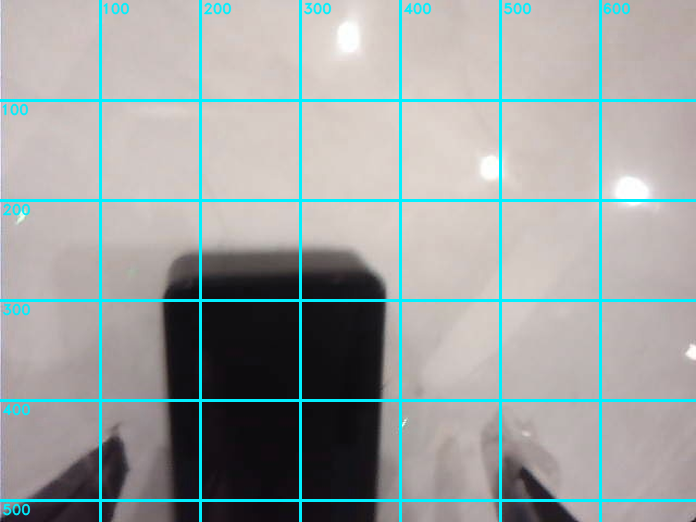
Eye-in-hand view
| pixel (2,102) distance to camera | 6 in |
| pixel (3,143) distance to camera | 6 in |
